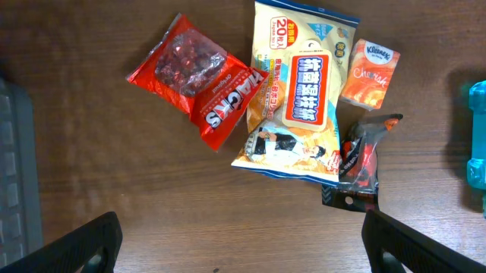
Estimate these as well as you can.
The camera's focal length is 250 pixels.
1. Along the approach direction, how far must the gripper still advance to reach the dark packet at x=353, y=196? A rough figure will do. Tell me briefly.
About 182 mm along the axis.
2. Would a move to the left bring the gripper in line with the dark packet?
no
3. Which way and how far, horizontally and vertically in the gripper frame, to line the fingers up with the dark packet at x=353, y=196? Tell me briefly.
It's 143 mm to the right and 138 mm down.
